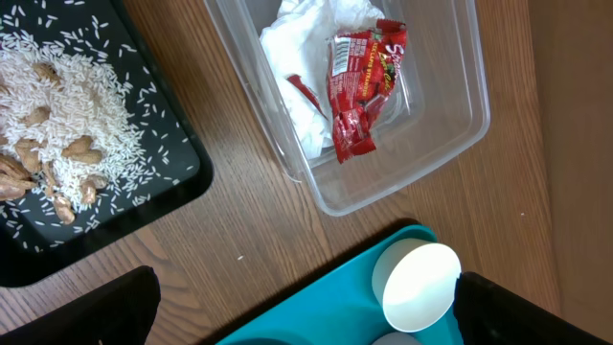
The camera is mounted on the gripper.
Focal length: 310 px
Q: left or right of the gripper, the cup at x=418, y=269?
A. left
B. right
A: B
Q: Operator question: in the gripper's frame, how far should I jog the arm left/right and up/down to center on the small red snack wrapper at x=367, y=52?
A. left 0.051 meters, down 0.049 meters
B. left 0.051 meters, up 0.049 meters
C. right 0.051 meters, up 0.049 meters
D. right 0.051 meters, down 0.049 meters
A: C
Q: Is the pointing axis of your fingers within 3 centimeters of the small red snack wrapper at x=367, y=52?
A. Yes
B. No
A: B
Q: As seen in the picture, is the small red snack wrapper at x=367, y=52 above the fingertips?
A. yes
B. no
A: A
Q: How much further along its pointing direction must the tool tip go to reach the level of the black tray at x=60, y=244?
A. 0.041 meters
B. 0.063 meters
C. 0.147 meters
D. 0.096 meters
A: C
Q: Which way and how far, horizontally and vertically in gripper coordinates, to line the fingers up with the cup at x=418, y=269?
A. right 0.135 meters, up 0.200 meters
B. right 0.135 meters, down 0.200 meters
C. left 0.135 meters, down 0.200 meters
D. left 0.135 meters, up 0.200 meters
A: B
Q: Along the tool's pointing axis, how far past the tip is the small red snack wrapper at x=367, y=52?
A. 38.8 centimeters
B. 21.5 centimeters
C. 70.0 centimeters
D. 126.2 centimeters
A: B
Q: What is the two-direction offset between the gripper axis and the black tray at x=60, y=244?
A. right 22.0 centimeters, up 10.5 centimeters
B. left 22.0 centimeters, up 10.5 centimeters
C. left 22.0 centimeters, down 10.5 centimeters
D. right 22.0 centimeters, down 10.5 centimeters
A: C
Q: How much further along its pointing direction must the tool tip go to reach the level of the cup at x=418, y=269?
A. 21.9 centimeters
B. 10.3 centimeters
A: A
